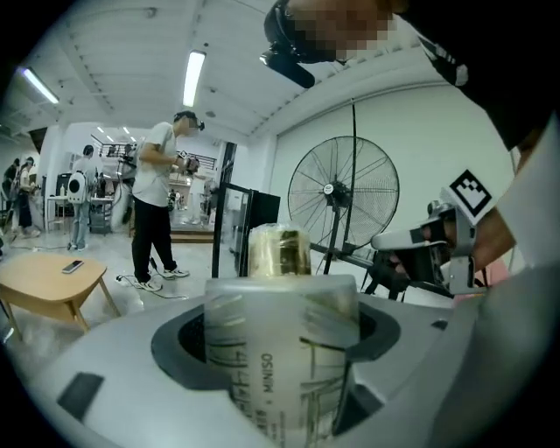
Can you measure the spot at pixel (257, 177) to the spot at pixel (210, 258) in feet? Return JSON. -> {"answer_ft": 7}
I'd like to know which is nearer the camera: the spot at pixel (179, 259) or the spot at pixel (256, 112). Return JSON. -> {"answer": "spot at pixel (179, 259)"}
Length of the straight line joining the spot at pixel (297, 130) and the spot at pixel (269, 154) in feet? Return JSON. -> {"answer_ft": 3}
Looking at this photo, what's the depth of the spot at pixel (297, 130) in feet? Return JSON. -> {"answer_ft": 7}
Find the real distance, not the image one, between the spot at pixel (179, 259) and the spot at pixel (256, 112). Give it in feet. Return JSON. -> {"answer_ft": 11}
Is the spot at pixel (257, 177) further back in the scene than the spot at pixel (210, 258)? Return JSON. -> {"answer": true}
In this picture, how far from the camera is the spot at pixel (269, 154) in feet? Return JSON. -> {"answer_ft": 9}
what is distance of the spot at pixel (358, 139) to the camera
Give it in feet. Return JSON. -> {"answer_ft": 2}
